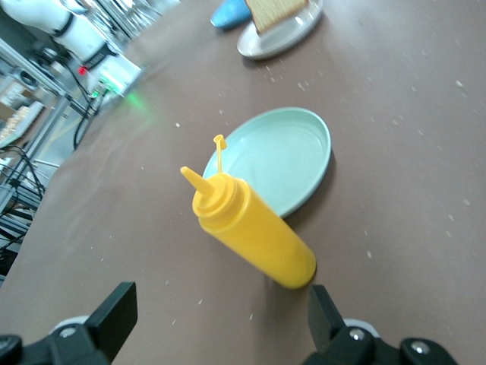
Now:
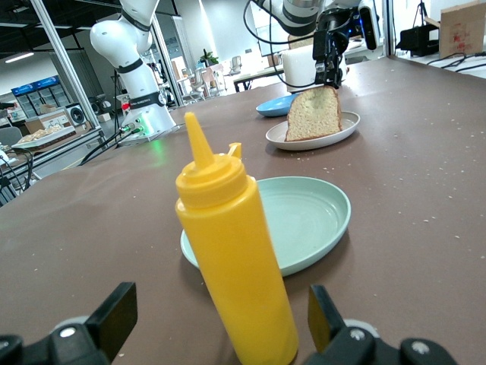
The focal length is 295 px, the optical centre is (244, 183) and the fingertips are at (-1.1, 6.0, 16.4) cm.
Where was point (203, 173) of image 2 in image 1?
[212, 203]
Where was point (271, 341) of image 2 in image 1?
[296, 270]
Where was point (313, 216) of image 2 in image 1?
[300, 145]
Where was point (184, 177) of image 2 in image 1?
[199, 208]
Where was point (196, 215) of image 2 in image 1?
[218, 230]
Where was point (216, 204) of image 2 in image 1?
[230, 218]
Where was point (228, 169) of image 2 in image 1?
[227, 191]
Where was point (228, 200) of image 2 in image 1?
[237, 211]
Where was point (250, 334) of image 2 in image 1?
[281, 271]
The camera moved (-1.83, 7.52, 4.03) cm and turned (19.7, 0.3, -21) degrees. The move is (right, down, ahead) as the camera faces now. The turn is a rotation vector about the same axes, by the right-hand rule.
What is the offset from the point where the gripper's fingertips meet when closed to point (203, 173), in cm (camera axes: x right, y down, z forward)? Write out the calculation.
In image 1: (212, 203)
Lens distortion: small
With the camera's turn undone = (212, 203) rotated by (-19.7, -0.3, 21) degrees = (183, 294)
Shift in y = 294 - 173 = 121 px
Pixels from centre = 294 - 183 = 111 px
Depth = (focal length · move down - pixels from centre · move ahead) / shift = (295 · 7.52 - 111 · 4.03) / 121 = (2218.4 - 447.33) / 121 = 1771.07 / 121 = 14.6 cm
Right of the camera = (x - centre x) · depth / focal length = (203 - 244) · 14.6 / 295 = -2.0 cm
Down from the camera = (y - centre y) · depth / focal length = (173 - 183) · 14.6 / 295 = -0.5 cm
From the fingertips = (right, down, depth) - fingertips = (-2.0, -0.5, 14.6) - (-1.1, 6.0, 16.4) = (-0.9, -6.5, -1.8) cm
Would closing now pinch that exact spot? no
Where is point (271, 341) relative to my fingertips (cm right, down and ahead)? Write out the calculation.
In image 1: (296, 270)
Lens distortion: small
With the camera's turn undone = (296, 270) rotated by (-19.7, -0.3, 21) degrees = (242, 412)
Shift in y = 412 - 341 = 71 px
Pixels from centre = 412 - 183 = 229 px
Depth = (focal length · move down - pixels from centre · move ahead) / shift = (295 · 7.52 - 229 · 4.03) / 71 = (2218.4 - 922.87) / 71 = 1295.53 / 71 = 18.2 cm
Right of the camera = (x - centre x) · depth / focal length = (271 - 244) · 18.2 / 295 = 1.7 cm
Down from the camera = (y - centre y) · depth / focal length = (341 - 183) · 18.2 / 295 = 9.7 cm
From the fingertips = (right, down, depth) - fingertips = (1.7, 9.7, 18.2) - (-1.1, 6.0, 16.4) = (2.8, 3.7, 1.8) cm
Would closing now pinch that exact spot? no
